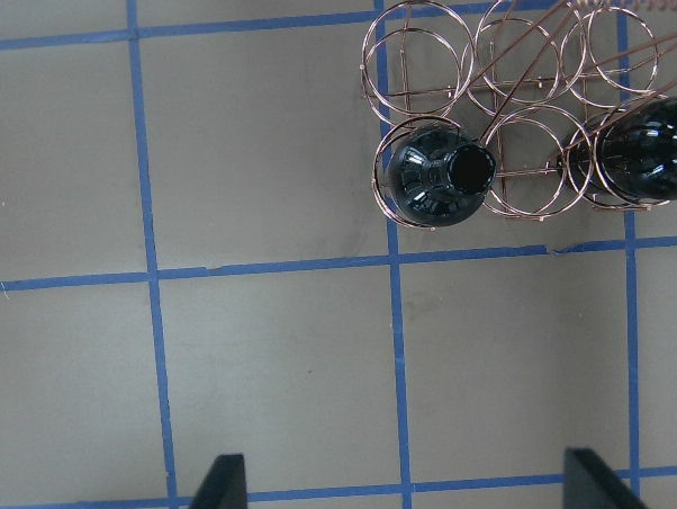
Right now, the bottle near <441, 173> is 16.4 cm from the gripper tips.
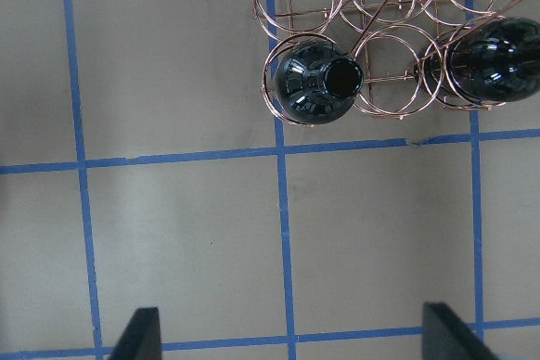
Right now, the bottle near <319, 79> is 15.8 cm from the gripper tips.
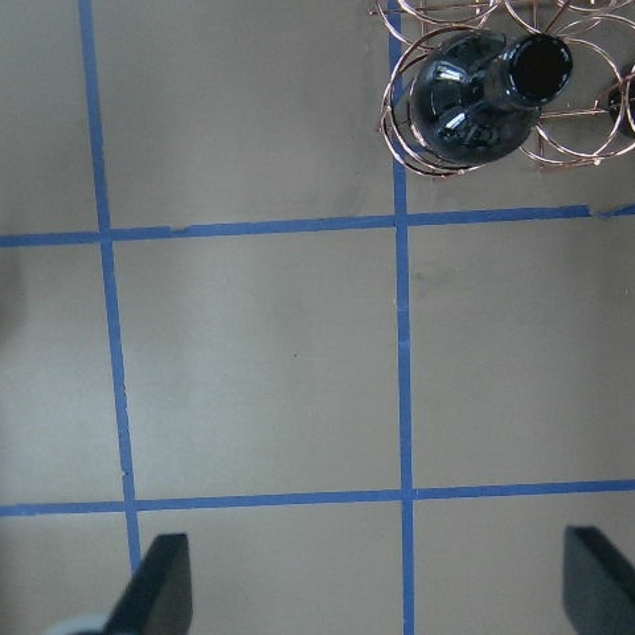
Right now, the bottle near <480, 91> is 21.7 cm from the gripper tips.
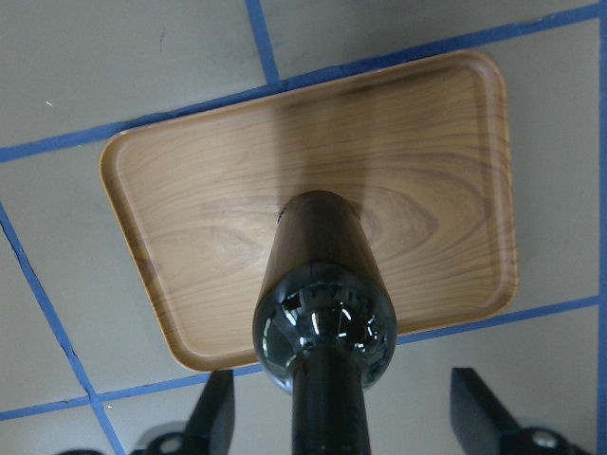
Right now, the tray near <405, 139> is 22.5 cm from the gripper tips.
